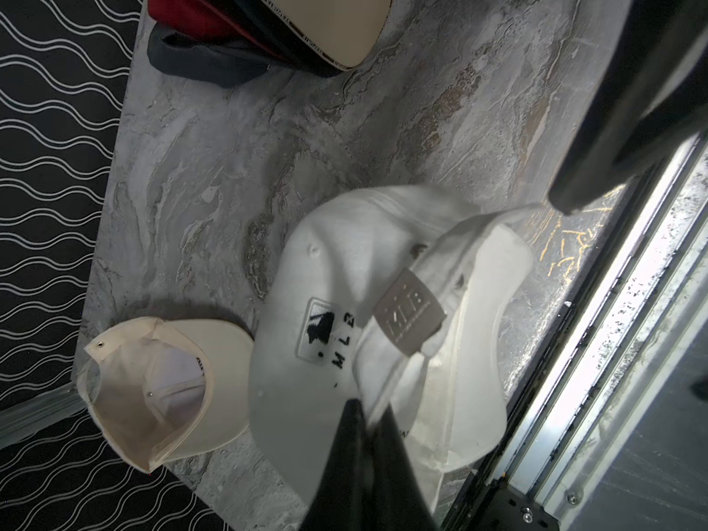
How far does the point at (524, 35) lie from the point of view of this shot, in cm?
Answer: About 28.2 cm.
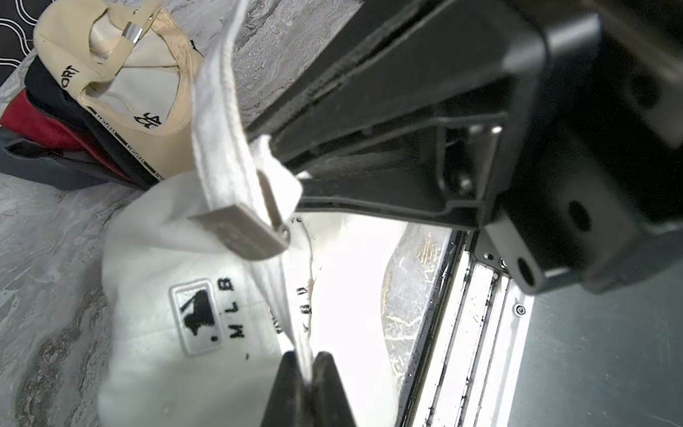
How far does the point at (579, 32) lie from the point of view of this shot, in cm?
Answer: About 6.4 cm.
